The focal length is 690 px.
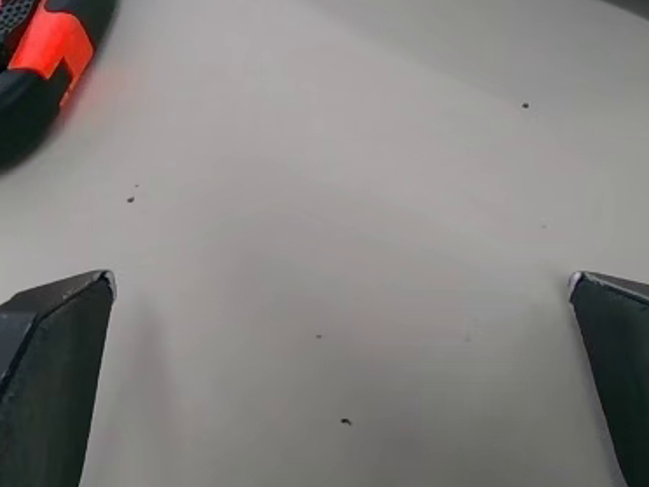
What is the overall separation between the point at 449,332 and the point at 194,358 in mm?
41

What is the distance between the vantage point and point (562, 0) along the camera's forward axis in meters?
0.143

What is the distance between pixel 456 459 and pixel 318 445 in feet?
0.063

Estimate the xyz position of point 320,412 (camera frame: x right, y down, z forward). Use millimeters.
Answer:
(-1, 25, 101)

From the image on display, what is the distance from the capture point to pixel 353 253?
0.117m

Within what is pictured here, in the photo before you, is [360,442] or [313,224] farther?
[313,224]

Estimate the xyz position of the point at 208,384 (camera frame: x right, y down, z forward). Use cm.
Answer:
(-1.8, 2.2, 10.7)

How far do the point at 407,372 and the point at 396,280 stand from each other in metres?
0.017

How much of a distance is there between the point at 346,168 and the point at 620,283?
0.175 feet

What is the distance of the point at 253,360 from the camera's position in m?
0.108

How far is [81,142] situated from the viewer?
0.495 feet

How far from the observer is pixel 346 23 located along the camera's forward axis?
15.4cm

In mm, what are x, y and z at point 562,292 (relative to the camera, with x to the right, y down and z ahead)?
(37, 8, 107)

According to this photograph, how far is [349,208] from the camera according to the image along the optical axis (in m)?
0.122

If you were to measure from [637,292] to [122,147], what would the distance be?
0.347 feet

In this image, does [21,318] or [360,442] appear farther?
[360,442]

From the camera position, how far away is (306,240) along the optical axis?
0.120 meters

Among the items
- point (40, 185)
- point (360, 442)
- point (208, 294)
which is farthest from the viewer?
point (40, 185)

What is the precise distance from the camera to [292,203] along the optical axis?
12.6cm

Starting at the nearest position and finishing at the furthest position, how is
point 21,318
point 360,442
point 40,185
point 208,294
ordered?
point 21,318, point 360,442, point 208,294, point 40,185

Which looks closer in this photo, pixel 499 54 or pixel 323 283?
pixel 323 283

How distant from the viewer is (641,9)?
0.136 m
